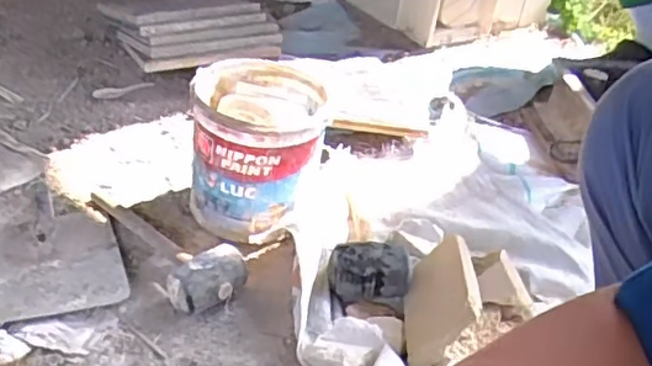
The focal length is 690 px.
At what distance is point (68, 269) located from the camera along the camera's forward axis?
2.782ft

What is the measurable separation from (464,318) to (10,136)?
75.4cm

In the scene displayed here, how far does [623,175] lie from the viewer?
19.93 inches

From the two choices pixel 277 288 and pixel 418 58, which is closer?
pixel 277 288

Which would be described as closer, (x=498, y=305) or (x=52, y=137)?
(x=498, y=305)

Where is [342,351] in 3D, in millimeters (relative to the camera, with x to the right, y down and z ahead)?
(17, 182, 753)

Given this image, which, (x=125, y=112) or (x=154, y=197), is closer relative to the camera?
(x=154, y=197)

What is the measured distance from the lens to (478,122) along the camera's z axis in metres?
1.287

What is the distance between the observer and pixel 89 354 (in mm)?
768

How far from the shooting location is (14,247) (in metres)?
0.887

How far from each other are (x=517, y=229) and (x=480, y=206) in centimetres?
7.3

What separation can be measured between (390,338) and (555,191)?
476mm

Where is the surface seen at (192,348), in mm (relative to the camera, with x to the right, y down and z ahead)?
(-150, 186, 791)

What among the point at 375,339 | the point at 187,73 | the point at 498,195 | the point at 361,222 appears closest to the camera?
the point at 375,339

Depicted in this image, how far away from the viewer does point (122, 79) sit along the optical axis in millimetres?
1218

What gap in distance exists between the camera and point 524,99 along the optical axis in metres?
1.437

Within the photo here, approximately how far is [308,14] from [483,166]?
62.0cm

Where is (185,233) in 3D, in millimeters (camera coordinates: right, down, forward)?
(-191, 68, 948)

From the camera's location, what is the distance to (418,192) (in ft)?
3.810

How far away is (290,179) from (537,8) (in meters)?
1.208

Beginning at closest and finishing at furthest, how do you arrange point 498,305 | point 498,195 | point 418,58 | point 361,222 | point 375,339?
point 375,339
point 498,305
point 361,222
point 498,195
point 418,58

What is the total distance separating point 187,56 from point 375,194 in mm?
412

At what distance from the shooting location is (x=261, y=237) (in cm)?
91.9
